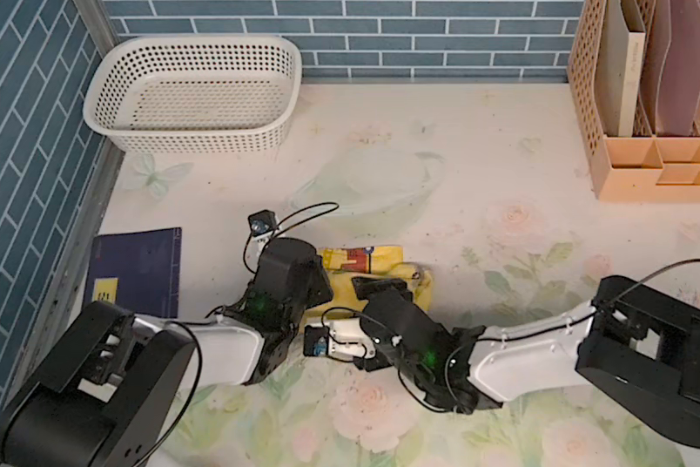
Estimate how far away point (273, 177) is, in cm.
109.7
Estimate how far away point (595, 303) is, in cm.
55.8
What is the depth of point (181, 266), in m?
0.985
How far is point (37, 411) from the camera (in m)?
0.453
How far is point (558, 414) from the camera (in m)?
0.846
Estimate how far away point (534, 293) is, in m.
0.967
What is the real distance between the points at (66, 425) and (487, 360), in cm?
37.6
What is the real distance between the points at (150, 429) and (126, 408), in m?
0.028
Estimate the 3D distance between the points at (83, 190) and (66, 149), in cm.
9.3
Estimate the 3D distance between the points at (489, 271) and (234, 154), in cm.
47.5
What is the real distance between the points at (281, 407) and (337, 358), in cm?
14.9
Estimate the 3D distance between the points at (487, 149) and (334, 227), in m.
0.312
